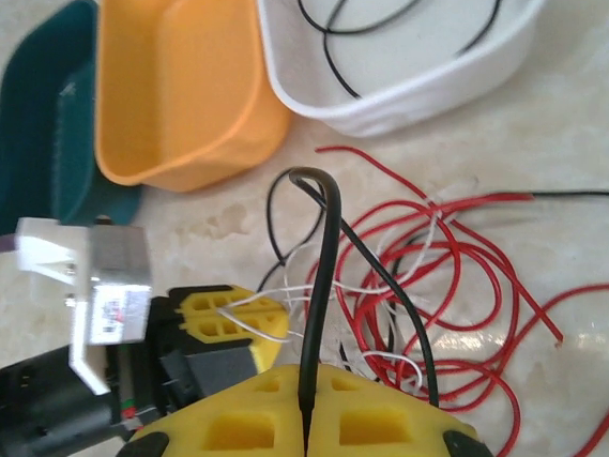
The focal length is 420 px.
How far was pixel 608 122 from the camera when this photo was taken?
230 mm

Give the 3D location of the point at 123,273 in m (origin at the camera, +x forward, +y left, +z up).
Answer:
(0.166, 0.072, -0.018)

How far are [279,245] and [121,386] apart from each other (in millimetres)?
150

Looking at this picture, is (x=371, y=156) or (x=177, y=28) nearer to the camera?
(x=371, y=156)

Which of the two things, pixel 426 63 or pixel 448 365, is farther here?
pixel 426 63

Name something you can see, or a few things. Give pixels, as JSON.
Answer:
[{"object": "black cable", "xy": [324, 245]}]

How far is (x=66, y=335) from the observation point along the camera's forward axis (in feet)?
1.34

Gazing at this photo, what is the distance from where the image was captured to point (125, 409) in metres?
0.19

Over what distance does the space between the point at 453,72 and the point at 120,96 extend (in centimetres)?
28.7

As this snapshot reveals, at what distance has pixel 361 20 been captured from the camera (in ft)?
1.04

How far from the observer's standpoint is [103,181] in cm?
34.2

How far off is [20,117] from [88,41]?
11.2 centimetres

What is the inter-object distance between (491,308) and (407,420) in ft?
0.63

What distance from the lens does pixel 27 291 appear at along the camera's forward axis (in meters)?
0.46

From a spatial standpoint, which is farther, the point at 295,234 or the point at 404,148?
the point at 295,234

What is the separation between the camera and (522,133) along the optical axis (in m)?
0.25

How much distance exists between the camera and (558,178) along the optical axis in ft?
0.78

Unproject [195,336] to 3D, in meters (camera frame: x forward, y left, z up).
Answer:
(0.216, 0.056, -0.056)
